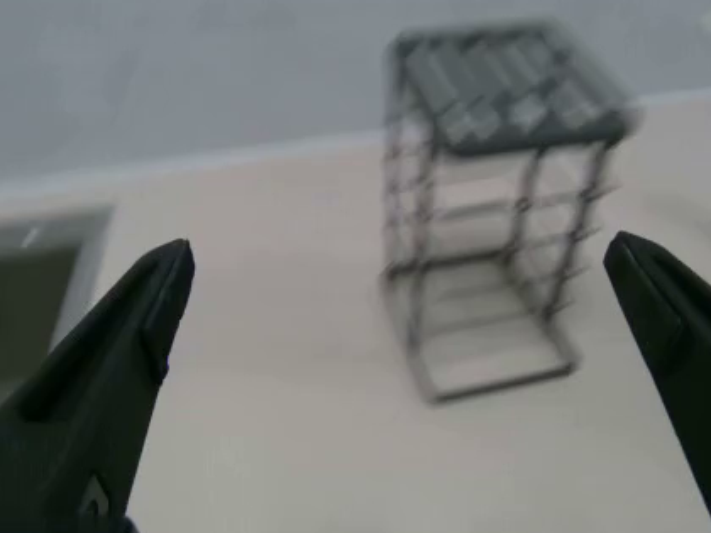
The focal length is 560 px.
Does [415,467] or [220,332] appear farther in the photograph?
[220,332]

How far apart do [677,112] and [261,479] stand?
749mm

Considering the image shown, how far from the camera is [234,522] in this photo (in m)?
0.330

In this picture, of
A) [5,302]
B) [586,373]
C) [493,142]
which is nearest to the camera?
[493,142]

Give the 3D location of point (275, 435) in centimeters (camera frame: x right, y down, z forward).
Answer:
(-5.5, 11.7, 37.7)

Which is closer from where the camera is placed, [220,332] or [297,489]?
[297,489]

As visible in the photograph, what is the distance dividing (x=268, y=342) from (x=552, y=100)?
10.76 inches

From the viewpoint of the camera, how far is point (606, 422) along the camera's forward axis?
0.373m

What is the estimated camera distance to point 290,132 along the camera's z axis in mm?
685

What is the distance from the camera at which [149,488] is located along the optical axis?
350mm

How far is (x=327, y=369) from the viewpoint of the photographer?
422mm

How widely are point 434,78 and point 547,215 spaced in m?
0.267

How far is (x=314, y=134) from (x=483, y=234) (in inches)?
10.25

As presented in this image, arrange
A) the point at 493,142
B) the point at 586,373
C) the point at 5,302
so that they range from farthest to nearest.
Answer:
the point at 5,302 > the point at 586,373 > the point at 493,142

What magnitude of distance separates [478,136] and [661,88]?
24.32 inches

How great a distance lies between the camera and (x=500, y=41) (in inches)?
14.74

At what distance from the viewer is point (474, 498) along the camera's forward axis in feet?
1.089

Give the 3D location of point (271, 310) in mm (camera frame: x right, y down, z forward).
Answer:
(-72, 38, 479)

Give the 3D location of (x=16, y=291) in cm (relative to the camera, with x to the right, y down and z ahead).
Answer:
(-36.6, 2.8, 59.7)

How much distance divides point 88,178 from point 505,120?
21.61 inches

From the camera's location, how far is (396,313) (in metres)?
0.466

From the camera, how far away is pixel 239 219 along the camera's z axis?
23.57 inches
